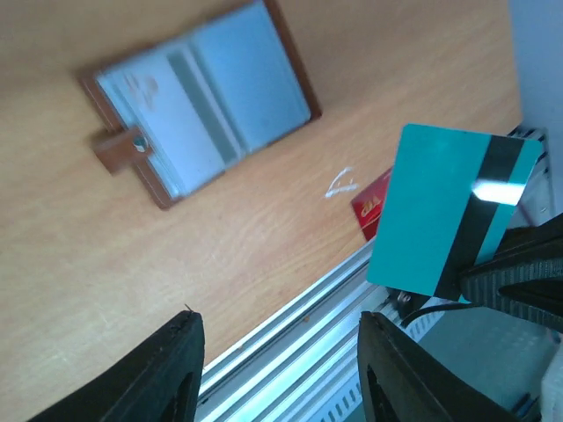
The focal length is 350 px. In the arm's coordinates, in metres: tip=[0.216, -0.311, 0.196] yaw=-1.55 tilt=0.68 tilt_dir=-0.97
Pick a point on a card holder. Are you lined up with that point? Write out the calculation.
Card holder: at (129, 145)
Spot straight below the gripper: (139, 232)
Offset right in the picture ≈ -0.008 m
Offset up in the picture ≈ 0.061 m
Picture right, in the arm's axes = (cos(yaw), sin(yaw)) = (cos(-1.55), sin(-1.55)) = (0.021, -1.000)
Picture up, in the arm's axes = (-sin(yaw), cos(yaw)) = (1.000, 0.021)
Move = offset right × picture right + offset up × picture up = -0.008 × (0.021, -1.000) + 0.061 × (1.000, 0.021) = (0.061, 0.009) m
Target = tip + move = (0.216, -0.311) + (0.061, 0.009) = (0.277, -0.302) m
Length of the move = √(0.061² + 0.009²) = 0.062 m
Lined up (within 0.02 m)? 0.062 ≥ 0.02, so no
